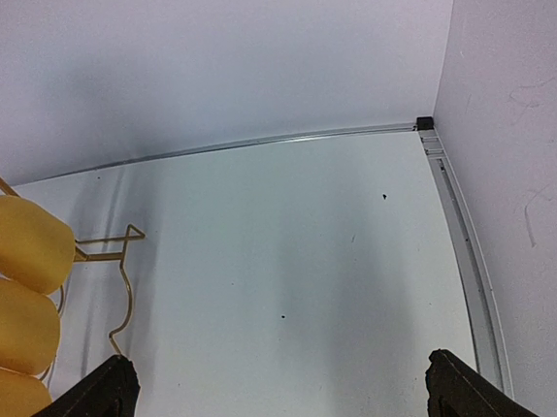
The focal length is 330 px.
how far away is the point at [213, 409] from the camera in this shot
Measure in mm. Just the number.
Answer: 343
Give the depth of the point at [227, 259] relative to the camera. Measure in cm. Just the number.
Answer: 45.6
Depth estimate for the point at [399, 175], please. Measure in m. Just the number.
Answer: 0.486
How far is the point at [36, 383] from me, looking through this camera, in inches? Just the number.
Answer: 8.2
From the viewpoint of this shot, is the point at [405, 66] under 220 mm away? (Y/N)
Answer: N
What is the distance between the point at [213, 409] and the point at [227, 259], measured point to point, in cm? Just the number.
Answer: 20.3
